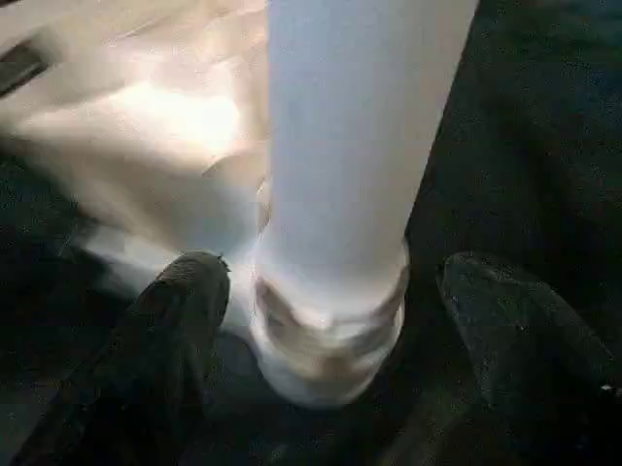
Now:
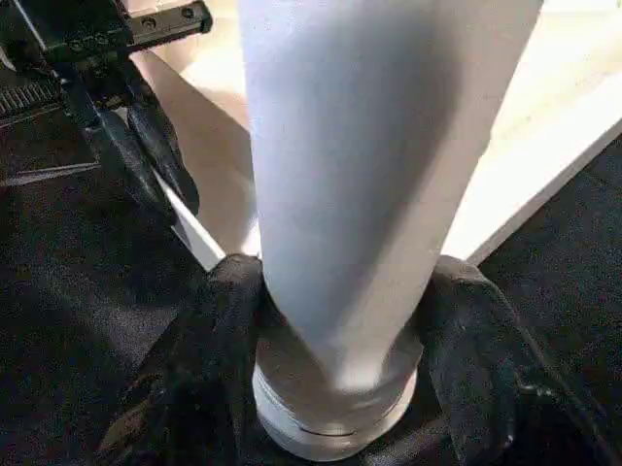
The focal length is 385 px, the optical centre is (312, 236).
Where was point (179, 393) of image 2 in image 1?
on the gripper
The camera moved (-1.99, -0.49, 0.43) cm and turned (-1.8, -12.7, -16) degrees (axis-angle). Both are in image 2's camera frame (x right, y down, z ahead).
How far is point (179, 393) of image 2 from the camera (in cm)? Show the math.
Match in image 1: it moves with the camera, so can't triangulate
Depth ≈ 5.9 cm
